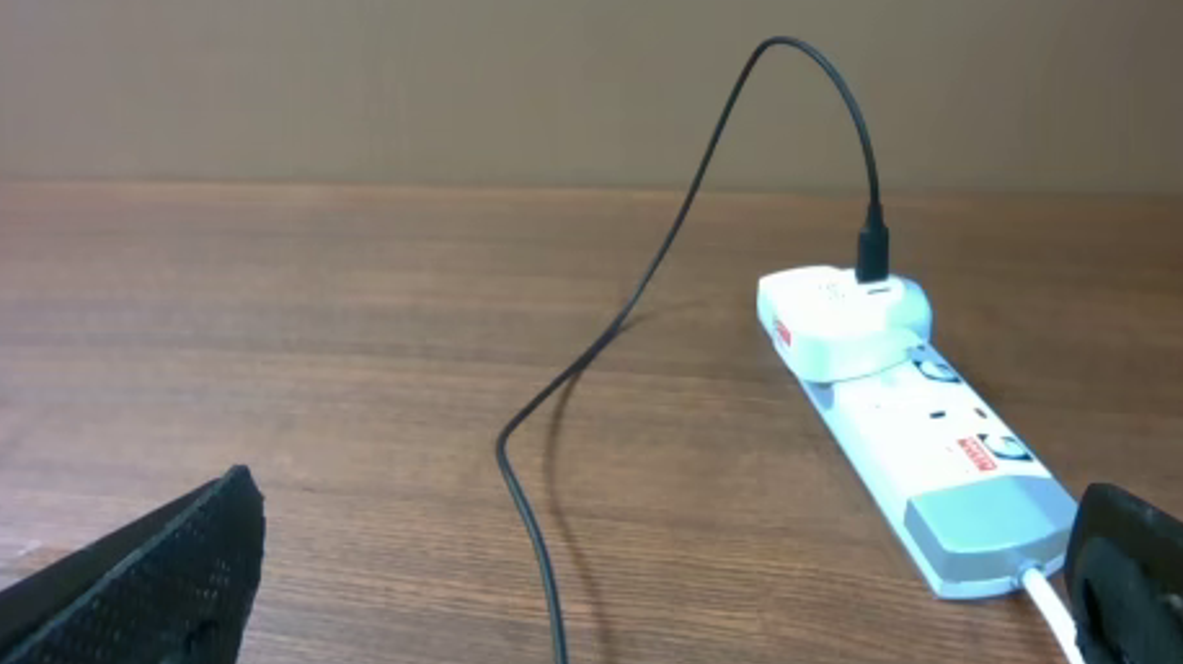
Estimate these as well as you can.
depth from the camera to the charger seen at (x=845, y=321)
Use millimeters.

366 millimeters

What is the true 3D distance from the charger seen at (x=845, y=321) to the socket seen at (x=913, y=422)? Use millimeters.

50 millimeters

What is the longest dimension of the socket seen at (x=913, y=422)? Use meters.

0.151 meters

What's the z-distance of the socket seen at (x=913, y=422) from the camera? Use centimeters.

34.5 centimeters

